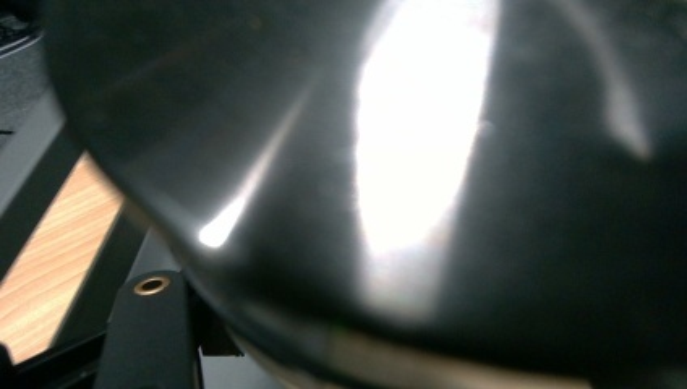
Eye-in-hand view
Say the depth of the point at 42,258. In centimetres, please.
30.7cm

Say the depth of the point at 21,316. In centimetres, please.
27.5cm

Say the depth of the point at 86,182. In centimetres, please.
35.3cm

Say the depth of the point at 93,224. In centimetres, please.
32.6cm

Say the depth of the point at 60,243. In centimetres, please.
31.5cm

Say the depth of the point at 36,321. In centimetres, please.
27.3cm

